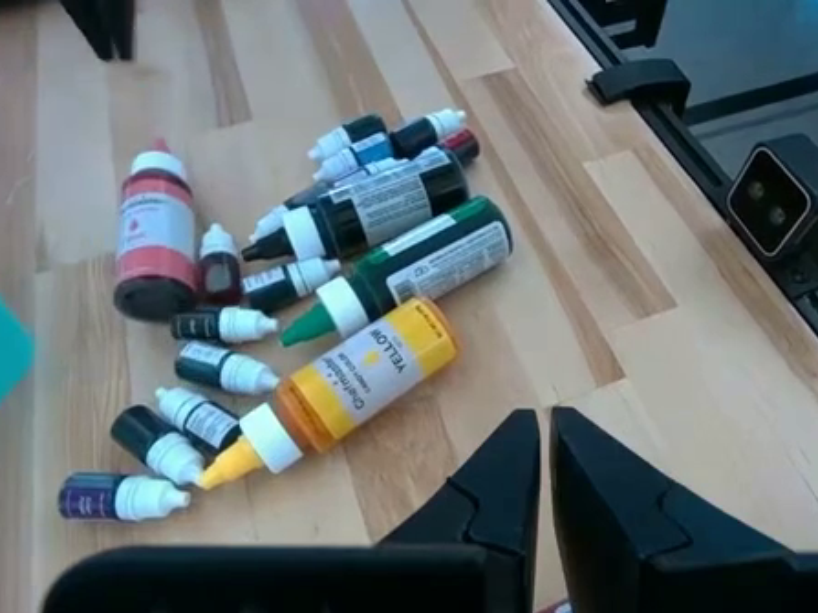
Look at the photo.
For 'the gripper does not have the yellow bottle near (x=388, y=357) on its ___ side' to be inaccurate in the camera view, which word goes in the blank, right or left?

left

Scanning this photo from bottom to top, which of the red bottle near (x=218, y=247) or the yellow bottle near (x=388, y=357) do you reach last?

the red bottle

Scanning the image column by column from left to right, which do you reach first, the yellow bottle near (x=388, y=357) or the red bottle near (x=218, y=247)?

the red bottle

